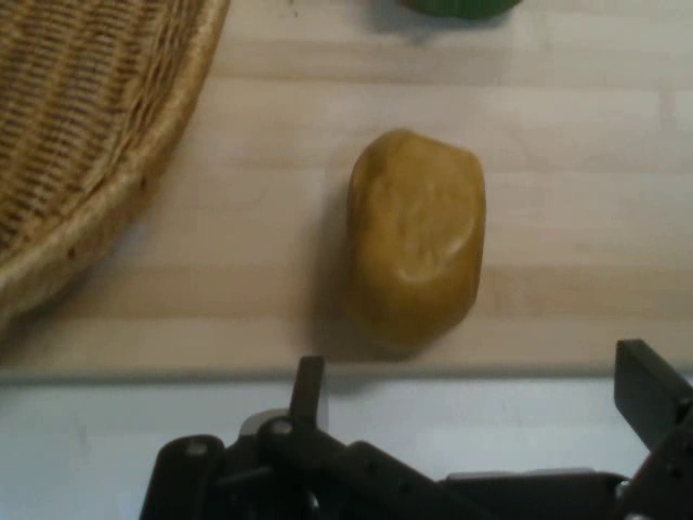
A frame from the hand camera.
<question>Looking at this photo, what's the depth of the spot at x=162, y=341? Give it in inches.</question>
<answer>About 10.9 inches.</answer>
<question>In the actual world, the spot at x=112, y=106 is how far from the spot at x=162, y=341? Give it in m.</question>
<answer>My estimate is 0.108 meters.</answer>
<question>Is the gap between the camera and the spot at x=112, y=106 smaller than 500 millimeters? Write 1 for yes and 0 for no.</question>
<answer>1</answer>
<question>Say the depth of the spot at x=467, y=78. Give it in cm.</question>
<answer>Maybe 33.4 centimeters.</answer>
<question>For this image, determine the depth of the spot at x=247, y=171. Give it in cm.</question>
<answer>30.5 centimeters, roughly.</answer>
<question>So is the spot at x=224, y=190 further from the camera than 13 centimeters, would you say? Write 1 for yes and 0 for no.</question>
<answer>1</answer>
